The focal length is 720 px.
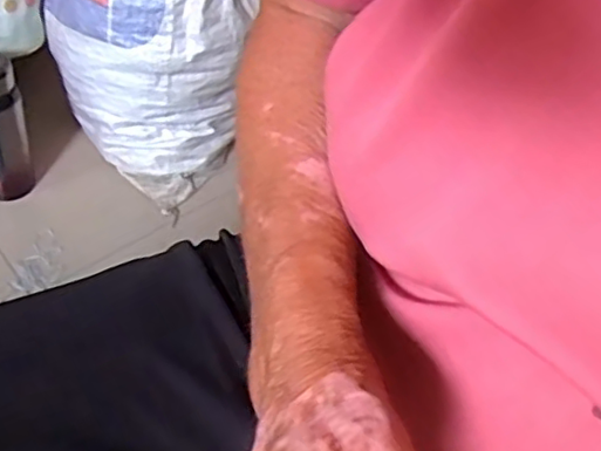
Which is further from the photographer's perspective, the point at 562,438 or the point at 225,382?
the point at 225,382

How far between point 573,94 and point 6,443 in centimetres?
27.8

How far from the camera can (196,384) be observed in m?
0.363

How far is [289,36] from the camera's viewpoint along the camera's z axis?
342 mm

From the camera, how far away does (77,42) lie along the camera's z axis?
3.068 ft

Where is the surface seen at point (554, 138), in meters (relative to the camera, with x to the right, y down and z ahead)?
(0.076, -0.027, 0.221)

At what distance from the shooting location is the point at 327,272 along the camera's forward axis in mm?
276

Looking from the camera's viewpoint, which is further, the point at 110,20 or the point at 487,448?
the point at 110,20

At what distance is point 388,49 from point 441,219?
6.7 centimetres

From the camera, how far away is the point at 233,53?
961 mm

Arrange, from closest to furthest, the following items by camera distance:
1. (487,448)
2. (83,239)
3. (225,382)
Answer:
1. (487,448)
2. (225,382)
3. (83,239)

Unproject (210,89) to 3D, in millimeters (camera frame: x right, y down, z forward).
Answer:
(-127, -191, 990)

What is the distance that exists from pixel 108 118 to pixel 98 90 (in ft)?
0.178

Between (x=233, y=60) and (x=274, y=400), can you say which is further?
(x=233, y=60)

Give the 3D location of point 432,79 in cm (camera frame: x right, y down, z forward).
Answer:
(4.5, -5.0, 24.6)

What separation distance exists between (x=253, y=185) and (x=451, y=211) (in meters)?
0.098

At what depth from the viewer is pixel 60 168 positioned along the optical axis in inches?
41.44

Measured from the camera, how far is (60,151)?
109.0cm

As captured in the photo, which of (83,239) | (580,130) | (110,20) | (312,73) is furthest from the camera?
(83,239)

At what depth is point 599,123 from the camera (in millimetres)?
214

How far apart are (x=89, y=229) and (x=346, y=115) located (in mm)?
786

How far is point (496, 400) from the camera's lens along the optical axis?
0.923 feet

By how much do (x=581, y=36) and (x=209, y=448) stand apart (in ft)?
0.832
